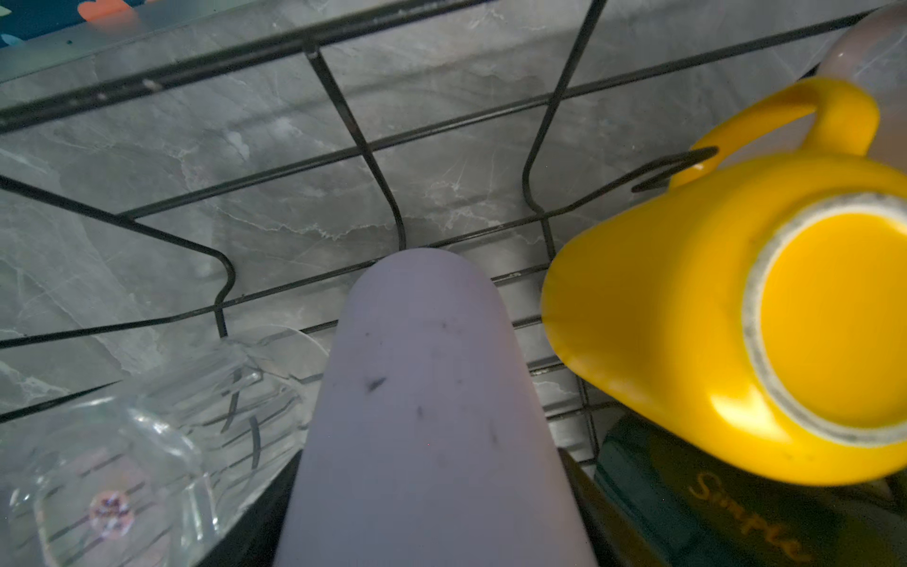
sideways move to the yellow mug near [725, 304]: right 0.066 metres
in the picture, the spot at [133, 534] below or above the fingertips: below
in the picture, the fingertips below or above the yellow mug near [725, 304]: below
